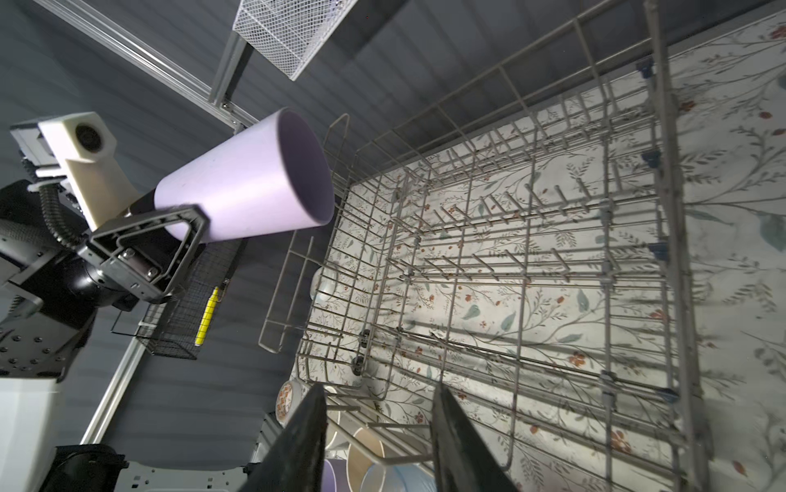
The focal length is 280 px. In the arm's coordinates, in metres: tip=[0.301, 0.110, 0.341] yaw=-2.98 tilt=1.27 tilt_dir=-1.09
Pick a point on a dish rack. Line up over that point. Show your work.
Dish rack: at (484, 228)
Going straight down, the gripper lands at: (608, 443)
Offset right in the image ≈ -0.058 m
Offset up in the image ≈ 0.301 m
Image right, in the arm's axes = (cos(yaw), sin(yaw)) = (cos(-2.98), sin(-2.98)) = (-0.987, -0.161)
Image up, in the arm's axes = (-sin(yaw), cos(yaw)) = (0.161, -0.987)
Move = offset right · image right + offset up · image up = -0.058 · (-0.987, -0.161) + 0.301 · (0.161, -0.987) = (0.106, -0.288) m
Target = tip + move = (0.301, 0.110) + (0.106, -0.288) = (0.407, -0.178) m
Length of the move = √(0.106² + (-0.288)²) = 0.307 m
Lined up before moving (within 0.02 m)? 0.307 ≥ 0.02, so no
